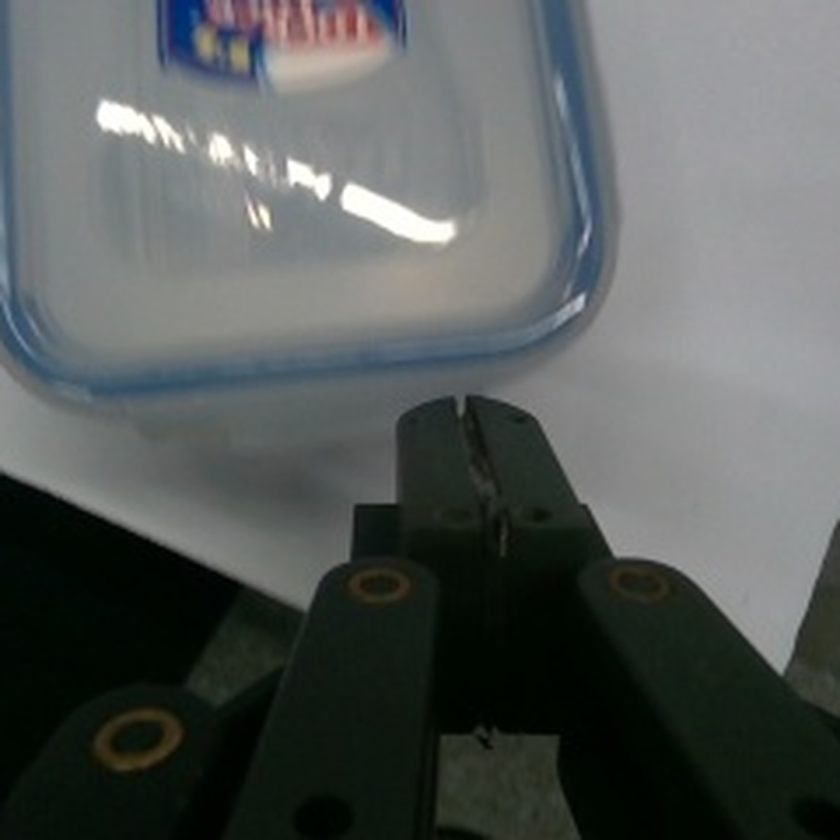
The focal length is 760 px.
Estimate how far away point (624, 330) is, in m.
0.178
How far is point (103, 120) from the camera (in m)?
0.174
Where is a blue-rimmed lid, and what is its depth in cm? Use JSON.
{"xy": [299, 190], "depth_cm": 17.3}
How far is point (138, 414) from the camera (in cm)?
16.7
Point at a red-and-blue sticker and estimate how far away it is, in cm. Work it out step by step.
Position in the image: (281, 43)
Edges: (162, 45), (404, 45)
Size in the image = 404 - 162 = 242 px
Actual size ≈ 5.6 cm
Distance = focal length · actual size / size in the image = 760 · 5.6 / 242 = 17.6 cm
